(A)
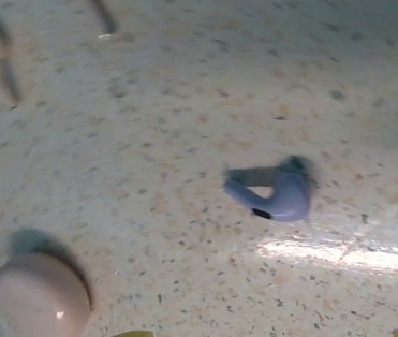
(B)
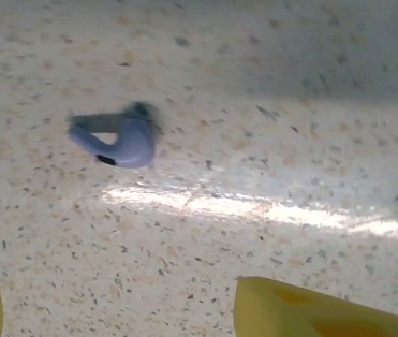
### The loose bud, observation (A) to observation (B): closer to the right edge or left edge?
left edge

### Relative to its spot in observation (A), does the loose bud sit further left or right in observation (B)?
left

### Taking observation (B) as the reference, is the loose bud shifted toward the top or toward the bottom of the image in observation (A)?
toward the bottom

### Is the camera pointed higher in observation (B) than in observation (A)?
no

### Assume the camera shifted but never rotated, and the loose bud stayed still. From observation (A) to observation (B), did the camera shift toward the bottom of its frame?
yes

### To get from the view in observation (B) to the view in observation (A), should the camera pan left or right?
left

